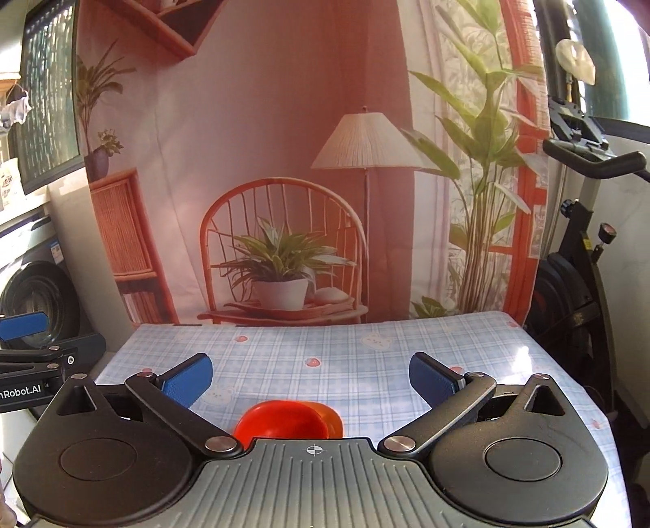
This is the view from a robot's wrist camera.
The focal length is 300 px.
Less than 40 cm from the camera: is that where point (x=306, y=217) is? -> No.
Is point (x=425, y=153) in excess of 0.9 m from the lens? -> No.
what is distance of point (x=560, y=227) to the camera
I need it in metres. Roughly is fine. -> Roughly 0.85 m.
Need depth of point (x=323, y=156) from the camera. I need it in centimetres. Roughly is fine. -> Roughly 61 cm.
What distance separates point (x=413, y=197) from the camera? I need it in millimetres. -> Roughly 638 mm.
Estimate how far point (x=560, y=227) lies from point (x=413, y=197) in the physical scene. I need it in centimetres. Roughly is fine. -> Roughly 75 cm.
